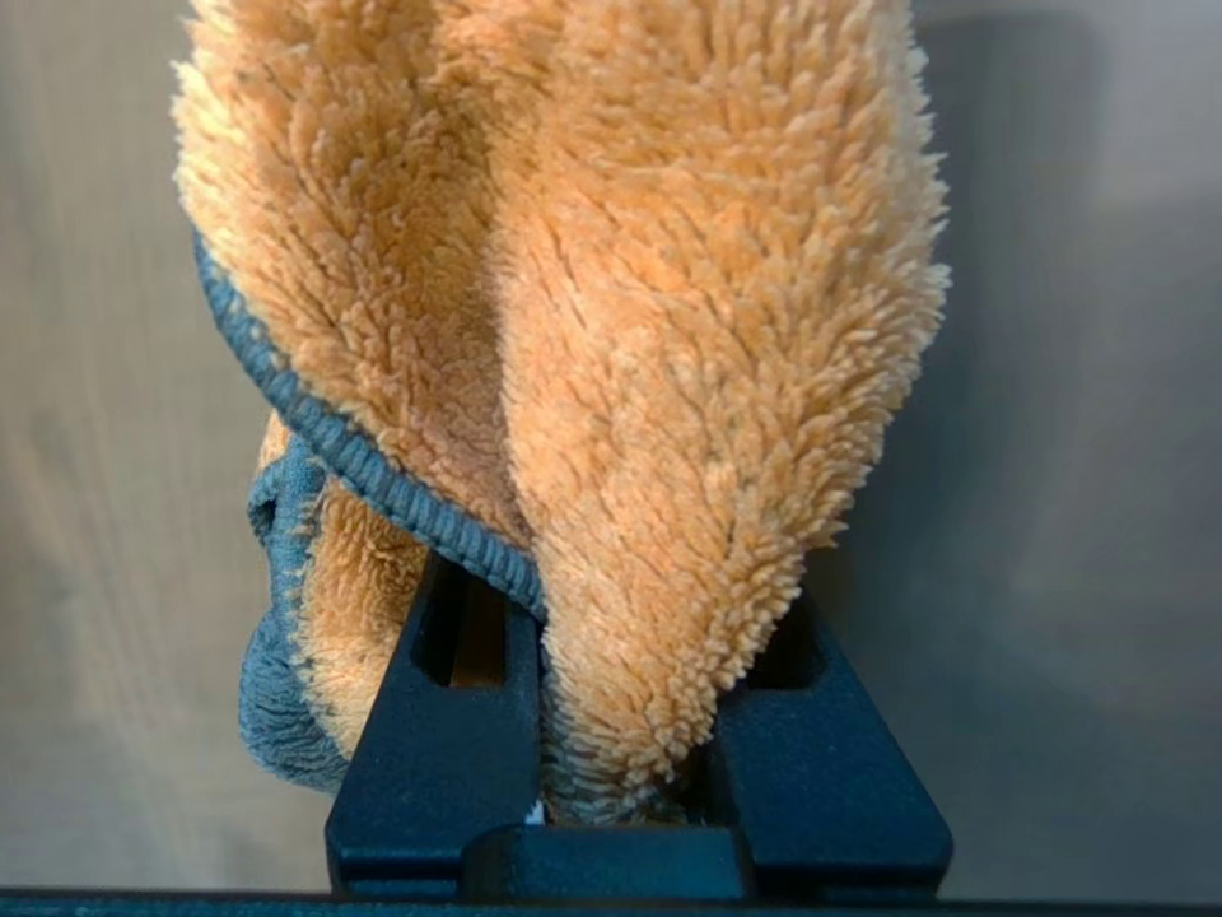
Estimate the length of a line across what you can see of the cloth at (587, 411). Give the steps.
Real size ~ 5.4 cm
Opposite edges: (278, 411), (896, 411)
Size in the image = 896 - 278 = 618 px
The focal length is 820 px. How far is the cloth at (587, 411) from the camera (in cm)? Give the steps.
Depth = focal length * real size / size in the image = 820 * 5.4 / 618 = 7.2 cm
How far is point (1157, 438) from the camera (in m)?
0.080
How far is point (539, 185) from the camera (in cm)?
6.8
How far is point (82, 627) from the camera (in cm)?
21.3
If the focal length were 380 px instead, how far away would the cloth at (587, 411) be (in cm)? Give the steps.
Depth = focal length * real size / size in the image = 380 * 5.4 / 618 = 3.3 cm
